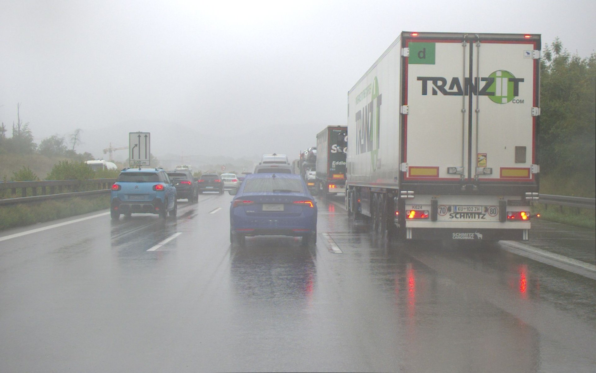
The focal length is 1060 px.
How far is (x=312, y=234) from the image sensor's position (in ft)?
67.1

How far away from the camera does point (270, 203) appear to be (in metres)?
20.4

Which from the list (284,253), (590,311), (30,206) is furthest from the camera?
(30,206)

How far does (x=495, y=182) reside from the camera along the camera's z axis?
1941 cm

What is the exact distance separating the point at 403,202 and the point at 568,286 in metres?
3.31

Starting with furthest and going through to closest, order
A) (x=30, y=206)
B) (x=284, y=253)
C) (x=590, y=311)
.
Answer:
(x=30, y=206) > (x=284, y=253) > (x=590, y=311)

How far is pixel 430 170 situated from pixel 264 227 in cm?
339

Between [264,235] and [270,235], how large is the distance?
0.18 metres

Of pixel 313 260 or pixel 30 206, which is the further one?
pixel 30 206

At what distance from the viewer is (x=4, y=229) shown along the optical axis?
25.8m

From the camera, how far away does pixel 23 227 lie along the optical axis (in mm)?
27568

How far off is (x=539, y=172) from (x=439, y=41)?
2978mm

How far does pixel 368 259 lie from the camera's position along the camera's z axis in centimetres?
1949

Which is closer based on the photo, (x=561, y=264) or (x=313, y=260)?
(x=561, y=264)

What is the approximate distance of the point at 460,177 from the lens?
63.8ft

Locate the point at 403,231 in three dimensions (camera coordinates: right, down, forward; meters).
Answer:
(1.95, 0.87, 19.29)

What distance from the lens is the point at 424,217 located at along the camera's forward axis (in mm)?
19803

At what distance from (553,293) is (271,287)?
5275 mm

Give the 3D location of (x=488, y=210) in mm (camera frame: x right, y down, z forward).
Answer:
(3527, 512, 19478)

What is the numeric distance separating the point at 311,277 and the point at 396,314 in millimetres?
2005

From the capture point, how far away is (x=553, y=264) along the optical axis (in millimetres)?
19232

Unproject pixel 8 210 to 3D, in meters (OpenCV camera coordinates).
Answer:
(-7.37, 0.71, 27.27)

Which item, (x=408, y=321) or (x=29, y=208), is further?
(x=29, y=208)
